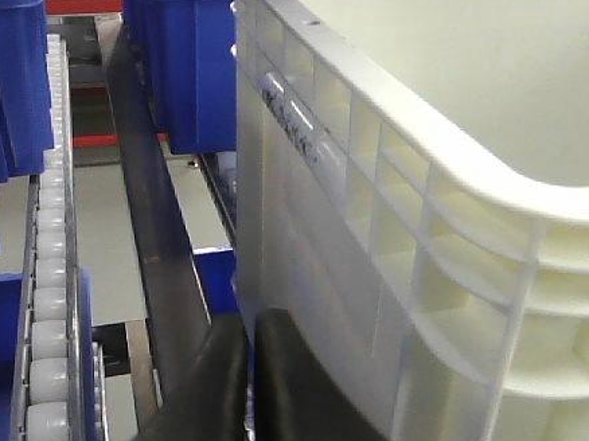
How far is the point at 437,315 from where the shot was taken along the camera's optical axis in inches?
7.23

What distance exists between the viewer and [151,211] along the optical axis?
1.655ft

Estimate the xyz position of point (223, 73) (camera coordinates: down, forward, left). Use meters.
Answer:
(-0.134, 0.597, 0.064)

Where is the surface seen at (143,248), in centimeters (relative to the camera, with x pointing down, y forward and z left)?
(1.9, 46.2, 10.6)

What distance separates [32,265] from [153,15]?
0.24 metres

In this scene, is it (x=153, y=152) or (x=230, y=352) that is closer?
(x=230, y=352)

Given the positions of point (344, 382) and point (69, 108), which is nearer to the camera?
point (344, 382)

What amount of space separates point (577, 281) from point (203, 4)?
1.538 feet

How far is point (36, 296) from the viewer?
46.5 centimetres

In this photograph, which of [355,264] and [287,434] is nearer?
[287,434]

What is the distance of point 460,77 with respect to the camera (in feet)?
1.42

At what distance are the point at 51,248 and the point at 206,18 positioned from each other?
23.2cm

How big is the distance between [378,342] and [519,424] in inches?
2.14

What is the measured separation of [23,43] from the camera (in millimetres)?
522

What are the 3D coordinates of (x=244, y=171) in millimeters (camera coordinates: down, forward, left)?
(-29, 386, 30)

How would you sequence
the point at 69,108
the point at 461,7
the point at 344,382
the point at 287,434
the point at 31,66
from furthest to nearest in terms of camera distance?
the point at 69,108, the point at 31,66, the point at 461,7, the point at 344,382, the point at 287,434

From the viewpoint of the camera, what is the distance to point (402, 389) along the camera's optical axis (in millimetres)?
203

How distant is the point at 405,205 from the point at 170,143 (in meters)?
0.49

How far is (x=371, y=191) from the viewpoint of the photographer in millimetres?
206

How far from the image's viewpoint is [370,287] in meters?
0.22

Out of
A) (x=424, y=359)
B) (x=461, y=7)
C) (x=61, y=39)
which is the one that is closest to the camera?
(x=424, y=359)

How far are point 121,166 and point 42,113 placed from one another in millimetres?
84

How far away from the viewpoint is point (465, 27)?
415 millimetres
